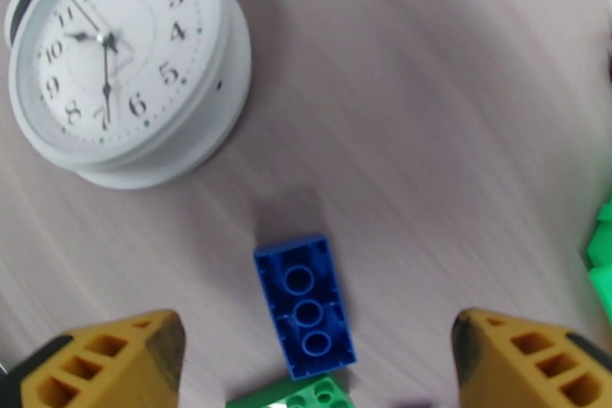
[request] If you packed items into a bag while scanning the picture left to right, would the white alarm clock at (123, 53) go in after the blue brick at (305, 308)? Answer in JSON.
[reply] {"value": "no"}
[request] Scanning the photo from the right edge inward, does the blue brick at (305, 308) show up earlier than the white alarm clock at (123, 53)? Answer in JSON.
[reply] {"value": "yes"}
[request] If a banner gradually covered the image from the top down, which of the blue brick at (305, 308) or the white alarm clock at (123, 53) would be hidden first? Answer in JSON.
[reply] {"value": "the white alarm clock"}
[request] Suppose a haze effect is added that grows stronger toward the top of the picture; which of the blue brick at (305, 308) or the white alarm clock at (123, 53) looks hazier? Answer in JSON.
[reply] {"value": "the white alarm clock"}
